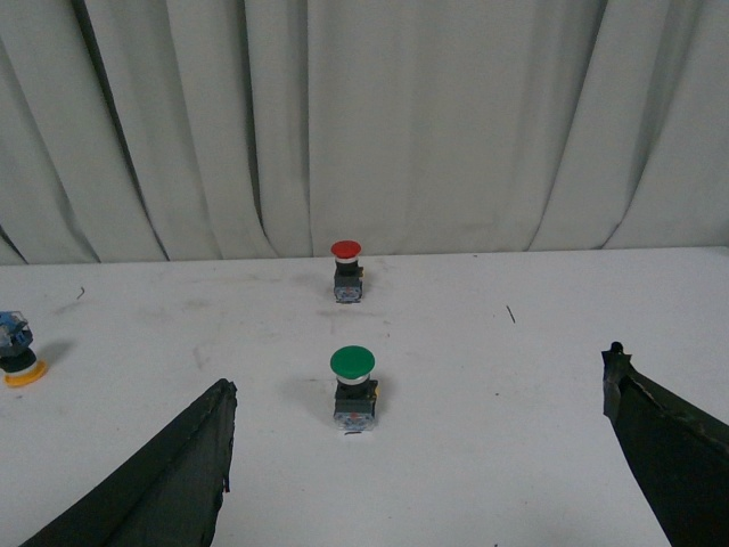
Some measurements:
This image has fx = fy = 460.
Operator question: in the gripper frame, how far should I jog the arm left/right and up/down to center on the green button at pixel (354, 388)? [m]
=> 0.017 m to the left; 0.207 m down.
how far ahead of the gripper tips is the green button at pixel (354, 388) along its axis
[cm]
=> 21.5 cm.
